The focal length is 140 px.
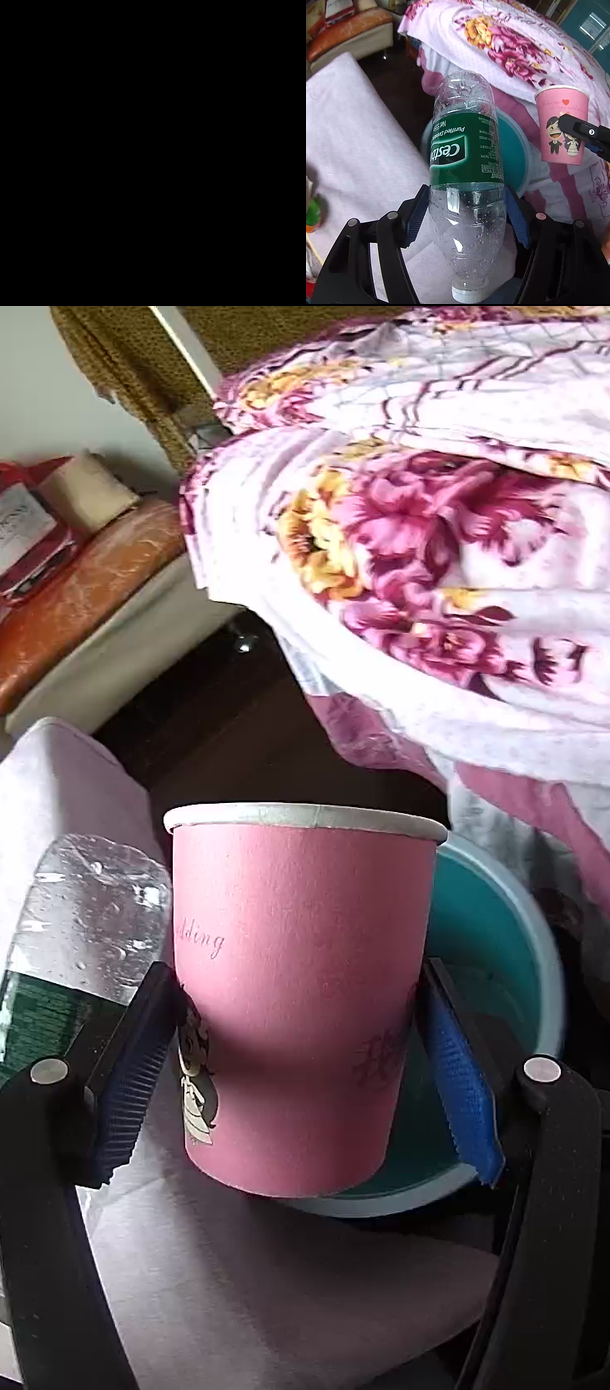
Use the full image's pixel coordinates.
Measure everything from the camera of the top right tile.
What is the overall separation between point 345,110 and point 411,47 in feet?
2.22

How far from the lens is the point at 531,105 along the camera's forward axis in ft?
0.99

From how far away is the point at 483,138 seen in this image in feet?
0.35

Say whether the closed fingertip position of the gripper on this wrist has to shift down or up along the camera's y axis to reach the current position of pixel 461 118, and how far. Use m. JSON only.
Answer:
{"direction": "up", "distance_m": 0.061}

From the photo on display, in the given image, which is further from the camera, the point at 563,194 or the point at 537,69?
the point at 563,194

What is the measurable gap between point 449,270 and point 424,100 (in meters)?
0.89

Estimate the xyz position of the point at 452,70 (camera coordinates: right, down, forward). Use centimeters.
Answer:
(-2.3, -28.7, 45.1)

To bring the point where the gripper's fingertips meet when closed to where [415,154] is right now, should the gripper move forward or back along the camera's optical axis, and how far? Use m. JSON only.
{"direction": "forward", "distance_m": 0.057}

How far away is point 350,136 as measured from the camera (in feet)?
0.57

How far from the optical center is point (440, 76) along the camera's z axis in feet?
1.69

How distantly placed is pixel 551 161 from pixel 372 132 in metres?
0.24

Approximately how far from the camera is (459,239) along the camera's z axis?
9.5cm

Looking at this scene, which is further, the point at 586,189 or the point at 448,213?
the point at 586,189

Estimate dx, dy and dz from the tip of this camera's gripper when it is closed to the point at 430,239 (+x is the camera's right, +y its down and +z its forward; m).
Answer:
(-0.042, 0.072, 0.021)

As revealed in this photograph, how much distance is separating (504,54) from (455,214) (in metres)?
0.34

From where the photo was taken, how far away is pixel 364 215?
144 millimetres

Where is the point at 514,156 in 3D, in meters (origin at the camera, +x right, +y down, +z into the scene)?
(0.140, 0.011, 0.337)

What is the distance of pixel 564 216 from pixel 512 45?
548 mm

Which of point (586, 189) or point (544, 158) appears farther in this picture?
point (586, 189)

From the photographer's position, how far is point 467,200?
0.313 feet

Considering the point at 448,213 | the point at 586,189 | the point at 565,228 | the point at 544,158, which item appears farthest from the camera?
the point at 586,189

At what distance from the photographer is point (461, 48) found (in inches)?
13.04

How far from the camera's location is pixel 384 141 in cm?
18.3

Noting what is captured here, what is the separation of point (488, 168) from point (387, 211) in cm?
13.7

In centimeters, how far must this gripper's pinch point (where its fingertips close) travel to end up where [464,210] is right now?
3.6

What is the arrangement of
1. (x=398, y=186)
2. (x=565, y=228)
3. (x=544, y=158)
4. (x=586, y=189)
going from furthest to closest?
(x=586, y=189) → (x=398, y=186) → (x=544, y=158) → (x=565, y=228)

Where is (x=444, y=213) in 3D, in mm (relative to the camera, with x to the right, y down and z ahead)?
(-10, 46, 100)
